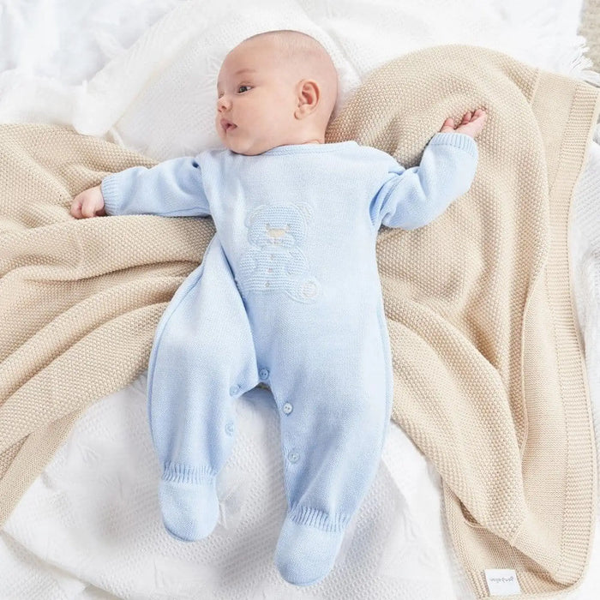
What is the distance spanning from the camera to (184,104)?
143 centimetres

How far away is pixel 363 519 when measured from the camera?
1140 mm

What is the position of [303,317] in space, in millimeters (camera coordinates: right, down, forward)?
(4, 25, 1139)

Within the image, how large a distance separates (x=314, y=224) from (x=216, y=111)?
0.34m

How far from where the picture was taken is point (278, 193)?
123 cm

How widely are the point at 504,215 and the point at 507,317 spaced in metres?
0.17

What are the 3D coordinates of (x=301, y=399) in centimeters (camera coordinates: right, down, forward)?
(0, 14, 112)

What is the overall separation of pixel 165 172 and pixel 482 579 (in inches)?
31.9

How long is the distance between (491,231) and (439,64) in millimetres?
302

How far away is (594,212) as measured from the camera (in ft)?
4.49

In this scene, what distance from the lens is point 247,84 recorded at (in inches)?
50.1

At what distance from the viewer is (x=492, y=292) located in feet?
4.17

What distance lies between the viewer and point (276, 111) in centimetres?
126

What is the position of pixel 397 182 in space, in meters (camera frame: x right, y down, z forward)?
(0.15, -0.18, 1.23)

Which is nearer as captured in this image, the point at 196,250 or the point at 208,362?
the point at 208,362

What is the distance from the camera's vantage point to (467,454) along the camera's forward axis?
46.8 inches

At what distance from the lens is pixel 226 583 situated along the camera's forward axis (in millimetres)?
1183

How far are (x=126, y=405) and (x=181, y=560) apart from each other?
9.7 inches

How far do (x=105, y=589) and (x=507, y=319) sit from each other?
75 centimetres

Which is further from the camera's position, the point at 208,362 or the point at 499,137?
the point at 499,137
